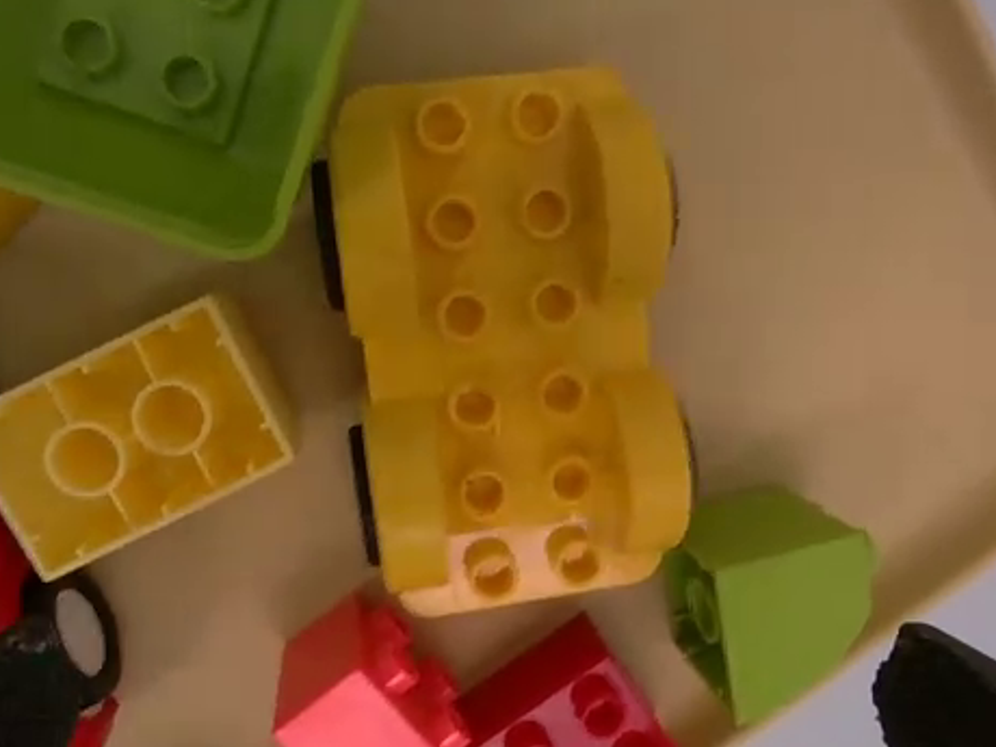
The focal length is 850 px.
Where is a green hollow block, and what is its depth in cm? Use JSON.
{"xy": [767, 579], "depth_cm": 15.6}
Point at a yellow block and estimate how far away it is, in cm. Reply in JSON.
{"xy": [167, 421], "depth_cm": 14.7}
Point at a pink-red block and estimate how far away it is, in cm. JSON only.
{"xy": [369, 724], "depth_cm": 14.8}
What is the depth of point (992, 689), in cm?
7.6
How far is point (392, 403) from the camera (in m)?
0.15
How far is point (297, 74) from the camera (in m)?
0.14
